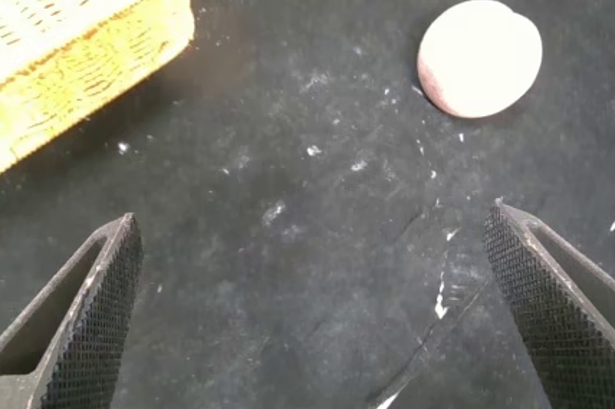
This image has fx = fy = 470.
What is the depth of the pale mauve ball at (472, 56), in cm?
28.0
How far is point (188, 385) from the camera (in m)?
0.231
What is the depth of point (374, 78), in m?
0.295
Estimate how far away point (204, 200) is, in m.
0.255
